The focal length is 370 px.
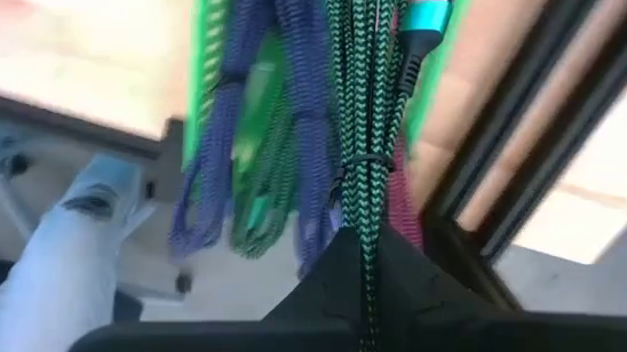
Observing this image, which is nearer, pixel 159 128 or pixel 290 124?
pixel 290 124

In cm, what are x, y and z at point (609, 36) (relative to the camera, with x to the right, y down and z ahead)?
(19.2, -9.1, 23.2)

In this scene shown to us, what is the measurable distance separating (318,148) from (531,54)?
161 mm

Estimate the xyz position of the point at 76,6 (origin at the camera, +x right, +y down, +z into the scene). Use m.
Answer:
(-0.130, -0.093, 0.208)

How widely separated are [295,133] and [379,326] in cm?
11.0

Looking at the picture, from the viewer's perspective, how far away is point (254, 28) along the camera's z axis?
16.5 cm

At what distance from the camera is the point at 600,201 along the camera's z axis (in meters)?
0.30

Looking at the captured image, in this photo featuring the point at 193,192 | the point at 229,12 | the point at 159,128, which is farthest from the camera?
the point at 159,128

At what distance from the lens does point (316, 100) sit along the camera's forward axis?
0.17 meters

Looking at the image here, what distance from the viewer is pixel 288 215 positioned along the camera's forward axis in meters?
0.20

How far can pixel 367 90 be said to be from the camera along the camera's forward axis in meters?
0.11

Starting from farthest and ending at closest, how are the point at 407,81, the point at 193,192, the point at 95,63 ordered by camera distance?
1. the point at 95,63
2. the point at 193,192
3. the point at 407,81

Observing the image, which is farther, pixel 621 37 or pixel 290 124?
pixel 621 37

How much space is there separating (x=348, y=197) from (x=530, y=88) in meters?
0.20

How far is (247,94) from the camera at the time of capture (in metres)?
0.18

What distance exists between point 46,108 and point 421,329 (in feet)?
0.85

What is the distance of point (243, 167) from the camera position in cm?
19.3

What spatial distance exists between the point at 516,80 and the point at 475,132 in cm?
4.2

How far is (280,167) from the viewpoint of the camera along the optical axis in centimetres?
18.6

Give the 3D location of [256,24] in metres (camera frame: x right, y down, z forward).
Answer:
(-0.025, -0.067, 0.165)

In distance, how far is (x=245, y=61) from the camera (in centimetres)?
16.9

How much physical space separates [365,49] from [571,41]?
0.19 m

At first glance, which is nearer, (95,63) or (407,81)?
(407,81)
